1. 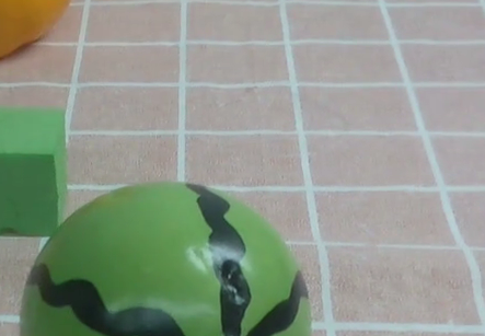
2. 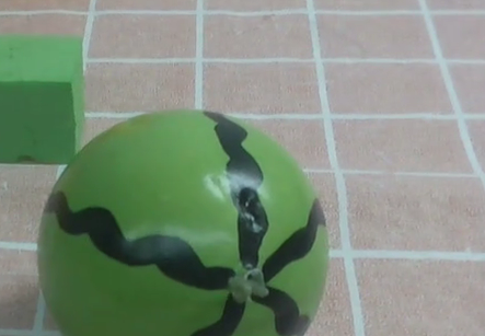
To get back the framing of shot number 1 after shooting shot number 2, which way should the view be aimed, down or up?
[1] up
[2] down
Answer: 1
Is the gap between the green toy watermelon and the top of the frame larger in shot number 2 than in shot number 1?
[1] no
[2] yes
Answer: 1
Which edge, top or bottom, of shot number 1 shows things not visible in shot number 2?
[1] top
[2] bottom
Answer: 1
